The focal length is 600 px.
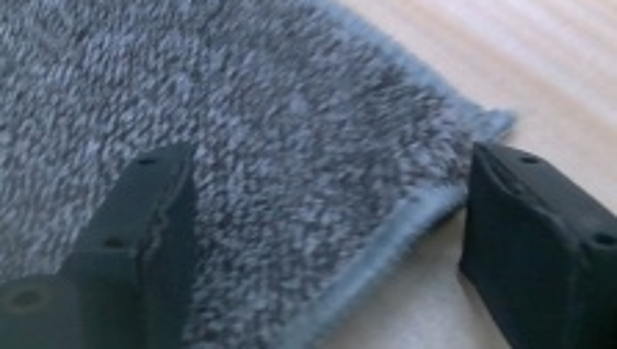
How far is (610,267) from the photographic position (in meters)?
0.067

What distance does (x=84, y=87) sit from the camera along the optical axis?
0.369ft

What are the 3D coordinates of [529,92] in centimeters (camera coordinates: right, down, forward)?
(4.7, -1.7, 12.9)

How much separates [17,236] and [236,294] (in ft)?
0.125

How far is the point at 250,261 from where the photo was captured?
9.1 cm

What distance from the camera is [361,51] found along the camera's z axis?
0.362ft

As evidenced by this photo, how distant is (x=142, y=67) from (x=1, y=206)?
0.118 feet

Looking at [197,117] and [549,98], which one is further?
[549,98]

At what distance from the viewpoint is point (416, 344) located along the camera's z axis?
10.5cm

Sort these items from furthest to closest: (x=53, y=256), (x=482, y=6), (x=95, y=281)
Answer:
(x=482, y=6) → (x=53, y=256) → (x=95, y=281)

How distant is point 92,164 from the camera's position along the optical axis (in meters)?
0.100

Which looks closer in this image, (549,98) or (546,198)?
(546,198)

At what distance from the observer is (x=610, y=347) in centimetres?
7.0

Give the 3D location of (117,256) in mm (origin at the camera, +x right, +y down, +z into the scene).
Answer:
(-22, 9, 68)

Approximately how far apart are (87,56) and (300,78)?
0.146ft

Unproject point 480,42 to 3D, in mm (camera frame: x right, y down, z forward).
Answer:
(39, -30, 137)

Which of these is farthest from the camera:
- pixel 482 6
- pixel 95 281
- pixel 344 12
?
pixel 482 6

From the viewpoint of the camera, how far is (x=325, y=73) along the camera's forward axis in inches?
4.27

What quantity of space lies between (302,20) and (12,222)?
0.065m

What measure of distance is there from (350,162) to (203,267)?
0.029 metres

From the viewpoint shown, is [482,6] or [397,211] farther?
[482,6]

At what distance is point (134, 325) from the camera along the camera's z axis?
0.070 meters

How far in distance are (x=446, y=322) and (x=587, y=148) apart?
0.047m
